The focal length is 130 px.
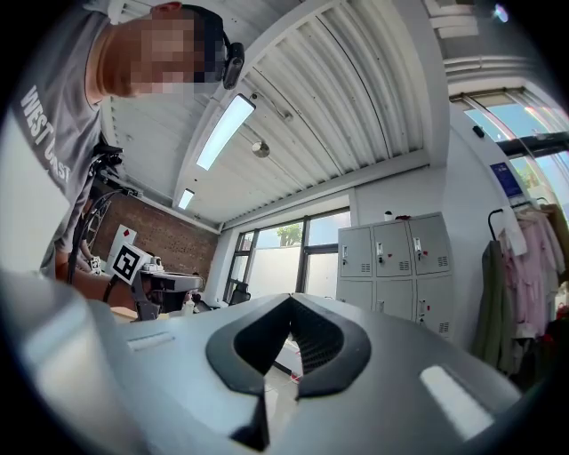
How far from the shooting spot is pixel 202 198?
10.896 ft

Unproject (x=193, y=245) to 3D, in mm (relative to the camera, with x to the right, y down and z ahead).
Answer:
(-3341, 809, 4303)

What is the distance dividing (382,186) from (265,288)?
9.380ft

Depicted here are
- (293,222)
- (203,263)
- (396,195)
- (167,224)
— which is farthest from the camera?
(203,263)

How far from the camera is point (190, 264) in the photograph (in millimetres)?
4112

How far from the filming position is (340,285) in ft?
3.330

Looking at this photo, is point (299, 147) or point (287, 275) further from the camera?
point (287, 275)

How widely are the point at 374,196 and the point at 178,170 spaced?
11.826ft

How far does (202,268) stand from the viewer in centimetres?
436.3

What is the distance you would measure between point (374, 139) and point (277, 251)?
2659 mm

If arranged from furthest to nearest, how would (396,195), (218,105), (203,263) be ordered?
(203,263), (396,195), (218,105)

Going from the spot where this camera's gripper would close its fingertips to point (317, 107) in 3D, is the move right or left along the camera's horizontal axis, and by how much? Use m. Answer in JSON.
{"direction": "right", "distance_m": 0.351}

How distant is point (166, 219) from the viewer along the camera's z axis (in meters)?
3.772

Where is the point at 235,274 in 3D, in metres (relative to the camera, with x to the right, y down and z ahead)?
(-1.525, 1.540, 3.803)

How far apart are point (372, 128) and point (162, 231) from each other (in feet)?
19.274

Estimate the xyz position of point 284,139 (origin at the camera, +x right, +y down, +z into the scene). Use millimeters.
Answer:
(-6, -1086, 1563)

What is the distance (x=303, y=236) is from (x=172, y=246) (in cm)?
442.6

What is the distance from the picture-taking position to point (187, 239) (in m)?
4.185

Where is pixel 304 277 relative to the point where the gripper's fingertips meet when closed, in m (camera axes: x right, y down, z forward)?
(0.327, 0.859, 2.048)

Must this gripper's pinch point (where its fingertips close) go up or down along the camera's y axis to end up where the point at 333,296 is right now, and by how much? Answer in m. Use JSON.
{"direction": "down", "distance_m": 0.975}

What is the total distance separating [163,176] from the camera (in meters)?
2.491

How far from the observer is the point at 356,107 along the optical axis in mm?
1062

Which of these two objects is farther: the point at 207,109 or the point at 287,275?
the point at 287,275

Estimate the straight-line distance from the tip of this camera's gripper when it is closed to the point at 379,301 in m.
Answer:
1.074

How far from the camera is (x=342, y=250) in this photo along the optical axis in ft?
3.722

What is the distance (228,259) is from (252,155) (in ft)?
10.972

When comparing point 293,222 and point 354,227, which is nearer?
point 354,227
